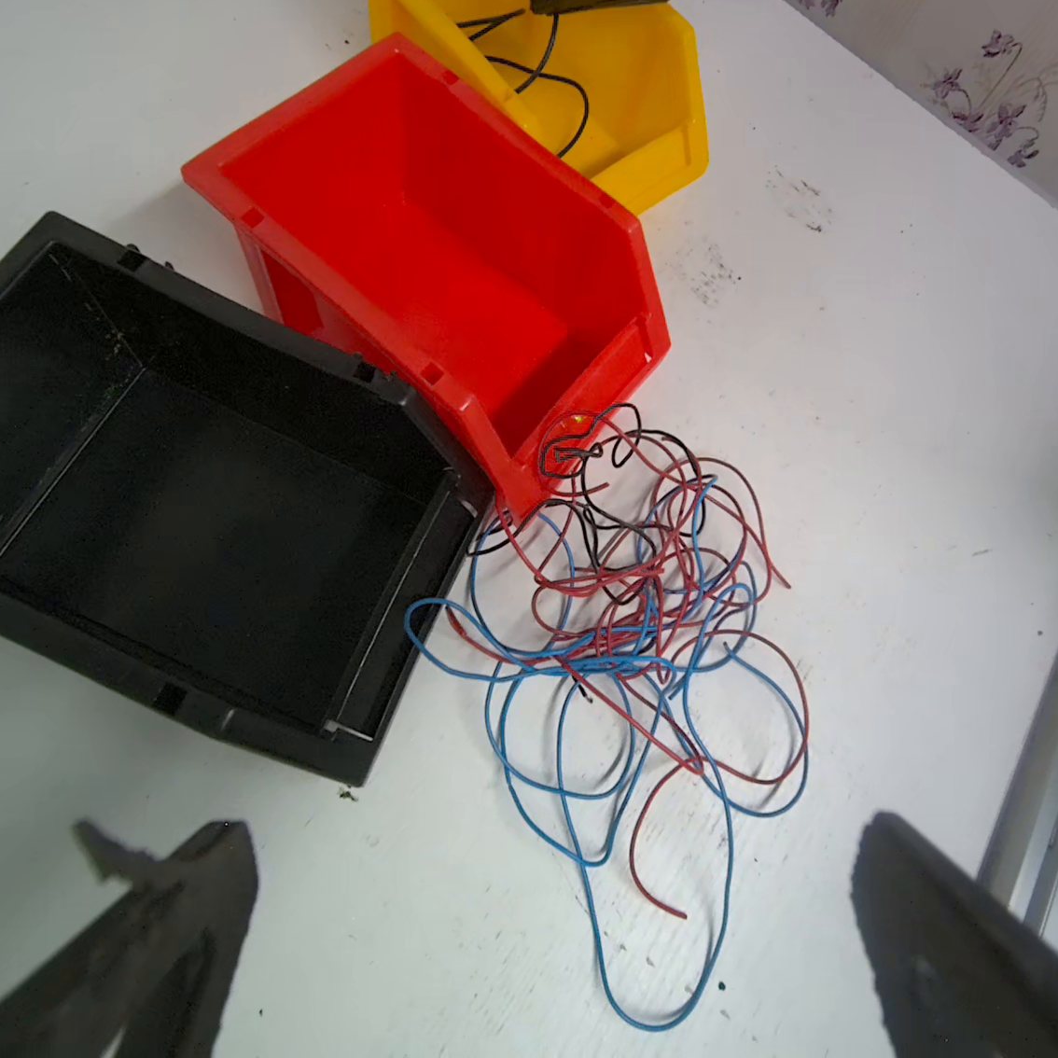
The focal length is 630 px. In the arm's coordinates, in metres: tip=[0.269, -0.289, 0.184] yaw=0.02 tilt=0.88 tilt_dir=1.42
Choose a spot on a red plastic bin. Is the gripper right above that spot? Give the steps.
Red plastic bin: pixel (439, 251)
Going straight down, the gripper lands at: (470, 800)
Offset right in the image ≈ -0.029 m
Offset up in the image ≈ 0.252 m
Image right, in the arm's axes = (cos(yaw), sin(yaw)) = (cos(0.02), sin(0.02)) = (1.000, 0.020)
Image up, in the arm's axes = (-sin(yaw), cos(yaw)) = (-0.020, 1.000)
Move = offset right × image right + offset up × image up = -0.029 × (1.000, 0.020) + 0.252 × (-0.020, 1.000) = (-0.034, 0.251) m
New position = tip + move = (0.269, -0.289) + (-0.034, 0.251) = (0.235, -0.038) m
Length of the move = √((-0.034)² + 0.251²) = 0.253 m
Lined up (within 0.02 m)? 0.253 ≥ 0.02, so no
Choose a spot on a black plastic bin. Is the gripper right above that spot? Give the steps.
Black plastic bin: pixel (128, 472)
Going straight down, the gripper lands at: (470, 800)
Offset right in the image ≈ -0.151 m
Offset up in the image ≈ 0.120 m
Image right, in the arm's axes = (cos(yaw), sin(yaw)) = (cos(0.02), sin(0.02)) = (1.000, 0.020)
Image up, in the arm's axes = (-sin(yaw), cos(yaw)) = (-0.020, 1.000)
Move = offset right × image right + offset up × image up = -0.151 × (1.000, 0.020) + 0.120 × (-0.020, 1.000) = (-0.153, 0.117) m
New position = tip + move = (0.269, -0.289) + (-0.153, 0.117) = (0.116, -0.172) m
Length of the move = √((-0.153)² + 0.117²) = 0.193 m
Lined up (within 0.02 m)? 0.193 ≥ 0.02, so no
